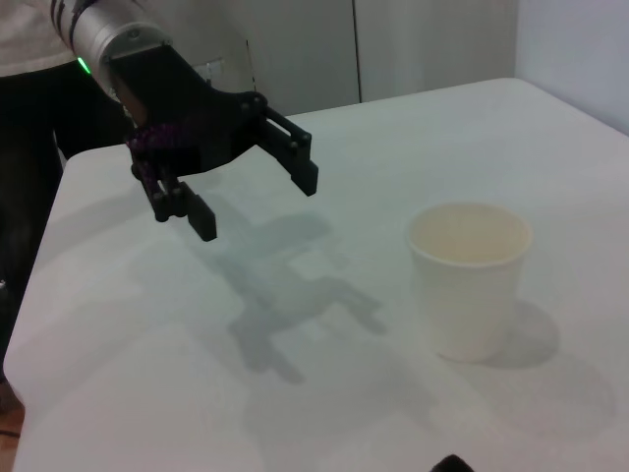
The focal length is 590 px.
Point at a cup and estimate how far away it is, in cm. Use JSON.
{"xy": [471, 278], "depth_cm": 33.6}
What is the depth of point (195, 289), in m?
0.470
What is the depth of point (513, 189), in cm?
56.8
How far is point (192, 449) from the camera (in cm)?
34.1
